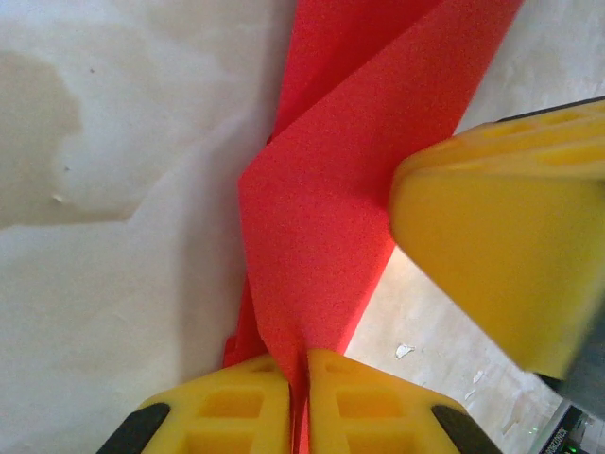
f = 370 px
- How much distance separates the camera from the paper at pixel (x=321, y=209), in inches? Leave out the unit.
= 3.3
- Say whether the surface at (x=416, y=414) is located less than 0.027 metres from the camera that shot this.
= nope
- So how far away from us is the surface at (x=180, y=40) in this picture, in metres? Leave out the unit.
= 0.061
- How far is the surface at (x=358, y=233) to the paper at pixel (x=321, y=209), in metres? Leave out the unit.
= 0.014
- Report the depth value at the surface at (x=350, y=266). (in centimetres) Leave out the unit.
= 9.4
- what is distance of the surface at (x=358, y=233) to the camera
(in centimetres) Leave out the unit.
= 9.1
